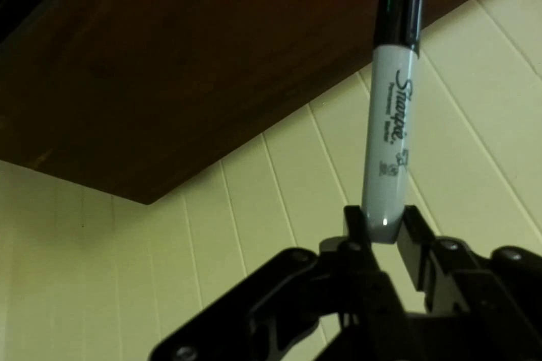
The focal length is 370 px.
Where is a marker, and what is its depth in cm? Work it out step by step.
Pixel: (396, 47)
Opposite edges: (368, 118), (408, 121)
Apparent span = √((408 − 368)² + (121 − 118)²) = 40 px
True span ≈ 1.7 cm
Distance = focal length × true span / apparent span = 370 × 1.7 / 40 = 15.7 cm
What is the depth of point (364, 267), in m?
0.112
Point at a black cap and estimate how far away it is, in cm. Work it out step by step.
Pixel: (398, 24)
Opposite edges: (376, 25), (419, 28)
Apparent span = √((419 − 376)² + (28 − 25)²) = 43 px
True span ≈ 1.8 cm
Distance = focal length × true span / apparent span = 370 × 1.8 / 43 = 15.5 cm
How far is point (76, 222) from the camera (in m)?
0.703
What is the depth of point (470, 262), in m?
0.117
